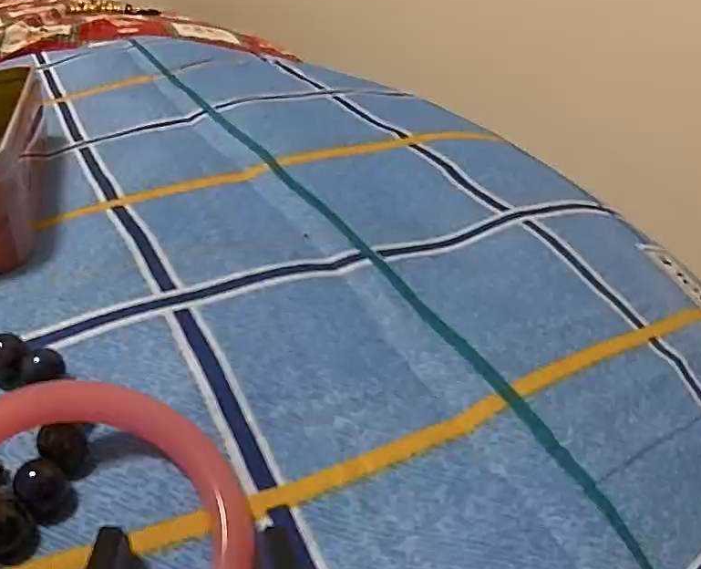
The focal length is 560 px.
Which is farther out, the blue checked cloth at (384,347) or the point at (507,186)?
As for the blue checked cloth at (384,347) and the point at (507,186), the farther away is the point at (507,186).
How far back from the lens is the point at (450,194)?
In this image, the depth of the point at (450,194) is roughly 25.6cm.
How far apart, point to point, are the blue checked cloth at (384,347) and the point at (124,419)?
The blue checked cloth at (384,347) and the point at (124,419) sit about 8.2cm from each other.
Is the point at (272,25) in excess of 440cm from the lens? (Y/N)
N
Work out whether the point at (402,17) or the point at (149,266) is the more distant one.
Depth comparison of the point at (402,17) and the point at (149,266): the farther is the point at (402,17).
